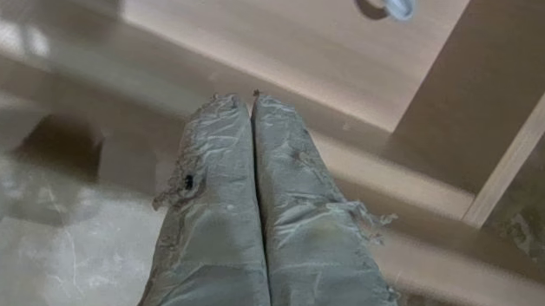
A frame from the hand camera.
Operator: How far away does point <448, 112> sit from the point where this was shot?
Robot: 17.8 inches.
Operator: The open drawer seen at <522, 52> is how far from the camera?
Robot: 16.1 inches.
Operator: Along the viewing direction, how far away is point <77, 218>?
Robot: 27.8 inches.
Operator: How much farther off is point <10, 286> than point <269, 75>?
Robot: 10.8 inches.
Operator: Which one is deeper in the image, point <274, 33> or point <48, 2>?
Robot: Point <274, 33>.
